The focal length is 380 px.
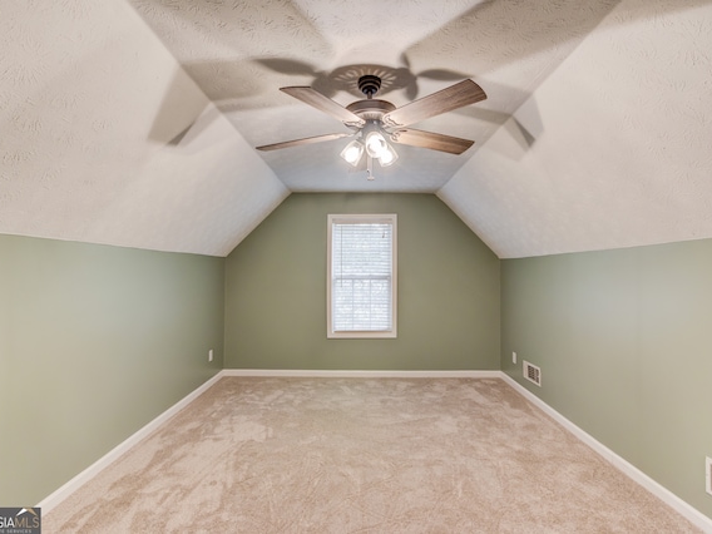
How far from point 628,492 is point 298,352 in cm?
357

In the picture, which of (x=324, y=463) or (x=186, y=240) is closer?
(x=324, y=463)

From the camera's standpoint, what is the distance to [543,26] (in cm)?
159

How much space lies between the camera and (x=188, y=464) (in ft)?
8.82

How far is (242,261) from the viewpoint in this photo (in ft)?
16.3

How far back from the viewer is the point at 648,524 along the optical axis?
2.03m

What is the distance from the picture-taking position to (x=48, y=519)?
6.84 feet

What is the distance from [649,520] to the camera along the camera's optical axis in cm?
206

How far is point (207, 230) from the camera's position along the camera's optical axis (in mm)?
3837

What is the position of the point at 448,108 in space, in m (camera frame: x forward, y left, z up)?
(1.74, -0.43, 0.73)

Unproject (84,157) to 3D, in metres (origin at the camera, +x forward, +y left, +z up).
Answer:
(1.91, 1.35, 0.55)

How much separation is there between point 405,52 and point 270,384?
12.8ft

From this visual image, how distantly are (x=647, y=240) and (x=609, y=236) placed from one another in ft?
0.94

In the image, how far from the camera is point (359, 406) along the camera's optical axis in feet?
12.6

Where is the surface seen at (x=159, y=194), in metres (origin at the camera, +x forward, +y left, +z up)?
(2.67, 1.37, 0.50)

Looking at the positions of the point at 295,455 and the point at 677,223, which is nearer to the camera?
the point at 677,223

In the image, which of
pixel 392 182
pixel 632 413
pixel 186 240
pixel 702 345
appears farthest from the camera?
pixel 392 182

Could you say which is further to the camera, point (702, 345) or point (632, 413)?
point (632, 413)

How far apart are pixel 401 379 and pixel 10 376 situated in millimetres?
3775

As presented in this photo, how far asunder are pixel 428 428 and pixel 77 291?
284 cm

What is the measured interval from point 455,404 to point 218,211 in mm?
3062

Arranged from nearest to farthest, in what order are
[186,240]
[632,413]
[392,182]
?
[632,413] → [186,240] → [392,182]

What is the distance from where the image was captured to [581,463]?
2.67 meters
